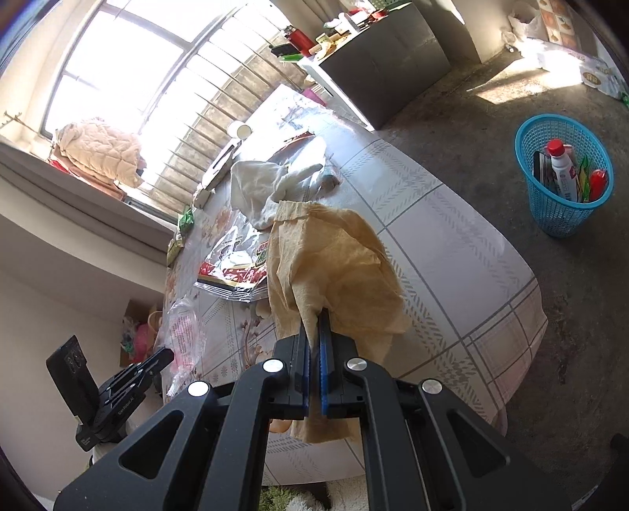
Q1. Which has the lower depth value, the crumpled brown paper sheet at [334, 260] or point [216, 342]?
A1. It's the crumpled brown paper sheet at [334, 260].

